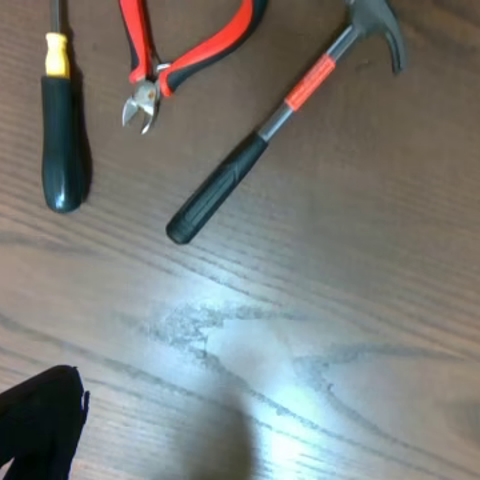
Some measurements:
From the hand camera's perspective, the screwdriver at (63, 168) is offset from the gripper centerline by 1 mm up.
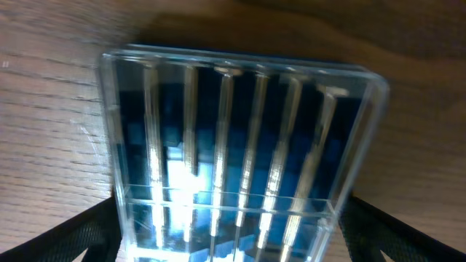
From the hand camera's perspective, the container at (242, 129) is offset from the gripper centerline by 41 mm up.
